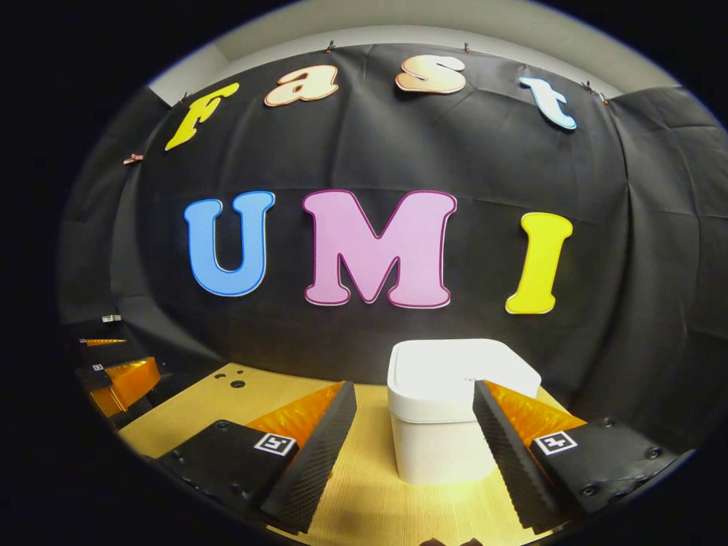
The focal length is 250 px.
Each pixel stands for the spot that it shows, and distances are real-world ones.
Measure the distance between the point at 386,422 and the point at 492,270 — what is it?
1.678ft

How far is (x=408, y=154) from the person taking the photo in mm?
495

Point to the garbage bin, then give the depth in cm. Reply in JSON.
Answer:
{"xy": [448, 409], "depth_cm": 22.0}

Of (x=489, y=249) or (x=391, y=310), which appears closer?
(x=489, y=249)

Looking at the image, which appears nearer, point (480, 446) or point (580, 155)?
point (480, 446)

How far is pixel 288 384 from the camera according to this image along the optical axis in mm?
700

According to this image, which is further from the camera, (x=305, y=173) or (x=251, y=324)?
(x=251, y=324)

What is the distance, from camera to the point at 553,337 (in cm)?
53.3

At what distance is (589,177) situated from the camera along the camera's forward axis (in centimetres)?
41.4

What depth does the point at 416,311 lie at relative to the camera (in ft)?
1.871

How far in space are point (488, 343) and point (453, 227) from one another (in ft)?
0.963

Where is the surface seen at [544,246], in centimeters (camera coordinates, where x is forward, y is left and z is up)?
(47.9, -43.8, 8.2)

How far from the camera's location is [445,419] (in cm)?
22.0

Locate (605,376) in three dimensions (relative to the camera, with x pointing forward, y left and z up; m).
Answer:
(0.403, -0.734, -0.376)

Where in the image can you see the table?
(372, 500)

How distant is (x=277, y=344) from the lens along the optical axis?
681 millimetres

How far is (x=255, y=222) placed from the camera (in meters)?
0.561

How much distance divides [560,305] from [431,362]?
44.5cm

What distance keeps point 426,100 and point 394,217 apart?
0.380 metres
